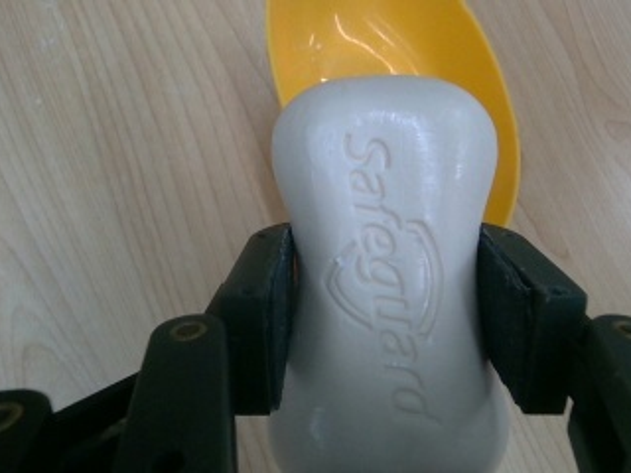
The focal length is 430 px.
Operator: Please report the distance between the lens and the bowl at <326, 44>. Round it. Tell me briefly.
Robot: The bowl at <326, 44> lies at roughly 17 centimeters from the camera.
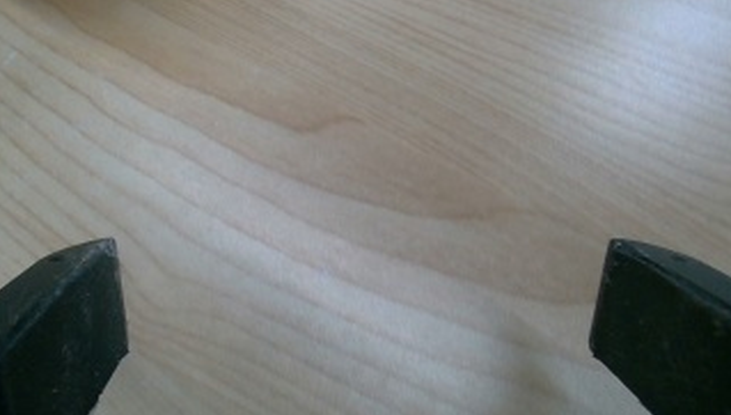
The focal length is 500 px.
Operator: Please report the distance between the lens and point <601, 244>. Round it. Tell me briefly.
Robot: Point <601, 244> lies at roughly 13 centimeters from the camera.
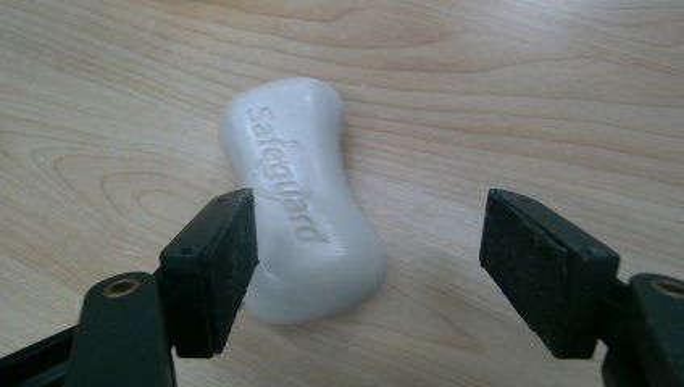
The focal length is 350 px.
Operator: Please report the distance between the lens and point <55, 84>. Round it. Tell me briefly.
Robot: Point <55, 84> lies at roughly 19 centimeters from the camera.
